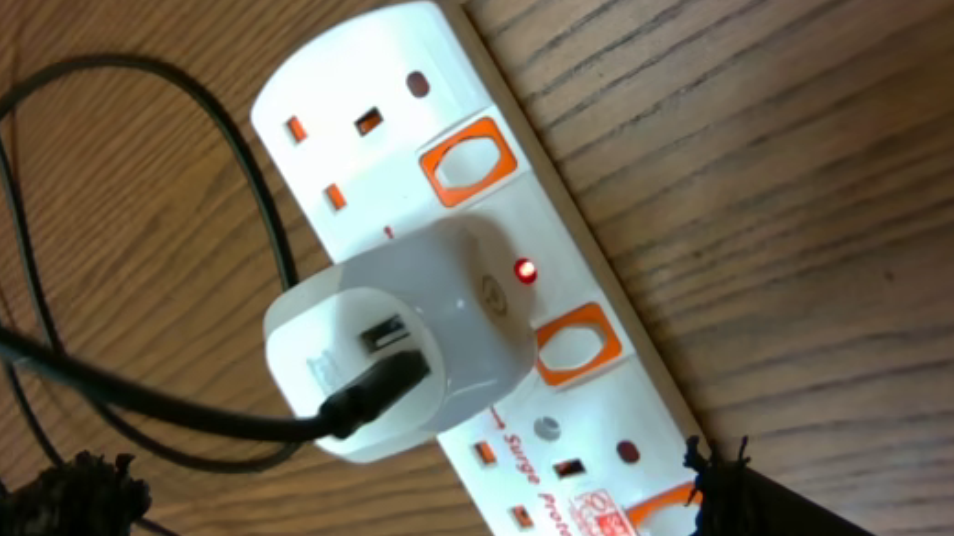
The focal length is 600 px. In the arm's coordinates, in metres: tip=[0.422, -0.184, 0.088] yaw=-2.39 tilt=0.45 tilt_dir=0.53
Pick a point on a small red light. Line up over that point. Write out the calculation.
Small red light: at (523, 267)
Going straight down, the gripper lands at: (500, 375)
Offset right in the image ≈ -0.003 m
Offset up in the image ≈ 0.015 m
Image right, in the arm's axes = (cos(yaw), sin(yaw)) = (cos(-2.39), sin(-2.39)) = (-0.731, -0.683)
Image up, in the arm's axes = (-sin(yaw), cos(yaw)) = (0.683, -0.731)
Move = offset right · image right + offset up · image up = -0.003 · (-0.731, -0.683) + 0.015 · (0.683, -0.731) = (0.012, -0.009) m
Target = tip + move = (0.422, -0.184) + (0.012, -0.009) = (0.434, -0.193) m
Distance to move = √(0.012² + (-0.009)²) = 0.015 m
Lined up already (within 0.02 m)? 0.015 < 0.02, so yes
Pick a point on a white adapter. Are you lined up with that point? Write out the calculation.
White adapter: at (421, 296)
Going straight down, the gripper lands at: (500, 375)
Offset right in the image ≈ -0.017 m
Offset up in the image ≈ 0.017 m
Image right, in the arm's axes = (cos(yaw), sin(yaw)) = (cos(-2.39), sin(-2.39)) = (-0.731, -0.683)
Image up, in the arm's axes = (-sin(yaw), cos(yaw)) = (0.683, -0.731)
Move = offset right · image right + offset up · image up = -0.017 · (-0.731, -0.683) + 0.017 · (0.683, -0.731) = (0.024, -0.001) m
Target = tip + move = (0.422, -0.184) + (0.024, -0.001) = (0.446, -0.185) m
Distance to move = √(0.024² + (-0.001)²) = 0.024 m
Lined up (within 0.02 m)? 0.024 ≥ 0.02, so no
